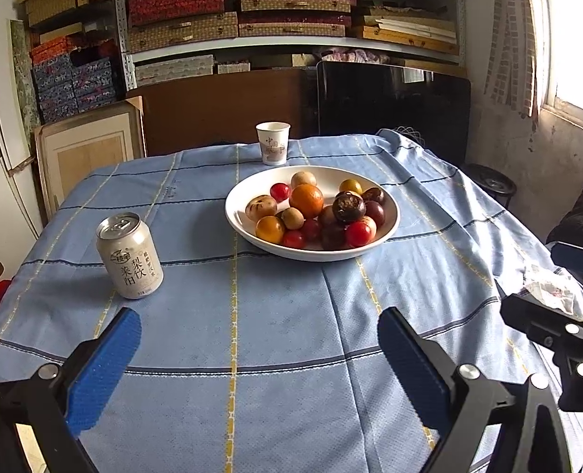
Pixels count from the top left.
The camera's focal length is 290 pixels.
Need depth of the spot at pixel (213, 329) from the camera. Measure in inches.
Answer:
Close to 11.1 in.
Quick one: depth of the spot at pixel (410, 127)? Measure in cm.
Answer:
About 140.2 cm from the camera.
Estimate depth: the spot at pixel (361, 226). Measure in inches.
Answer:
It's roughly 13.1 in from the lens.
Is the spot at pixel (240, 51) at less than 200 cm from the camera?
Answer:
Yes
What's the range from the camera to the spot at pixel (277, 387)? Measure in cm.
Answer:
Close to 23.1 cm.
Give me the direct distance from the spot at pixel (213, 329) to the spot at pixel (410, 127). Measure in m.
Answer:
About 1.499 m apart.
